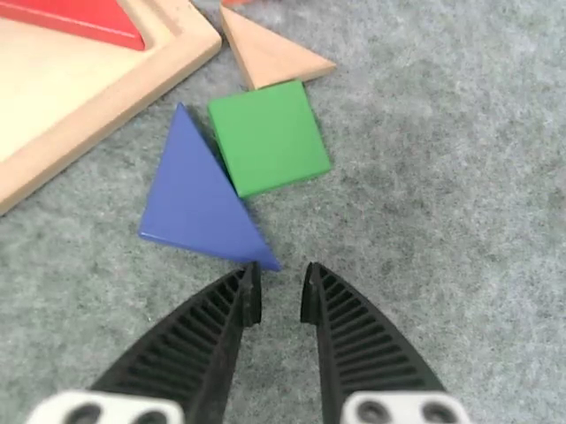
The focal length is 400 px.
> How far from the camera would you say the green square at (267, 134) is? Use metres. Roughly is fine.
0.14
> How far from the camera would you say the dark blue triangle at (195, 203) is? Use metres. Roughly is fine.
0.13
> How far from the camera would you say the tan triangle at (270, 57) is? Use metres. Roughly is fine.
0.15
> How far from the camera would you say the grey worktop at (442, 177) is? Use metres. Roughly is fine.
0.17
